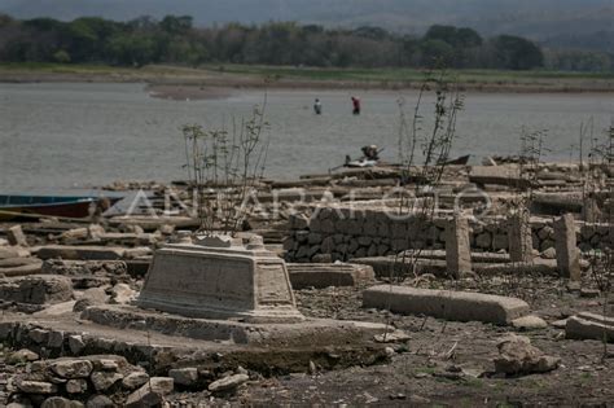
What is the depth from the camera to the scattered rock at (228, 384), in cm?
1088.3
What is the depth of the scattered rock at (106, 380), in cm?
1067.2
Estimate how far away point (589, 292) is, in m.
14.891
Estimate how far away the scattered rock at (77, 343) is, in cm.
1175.8
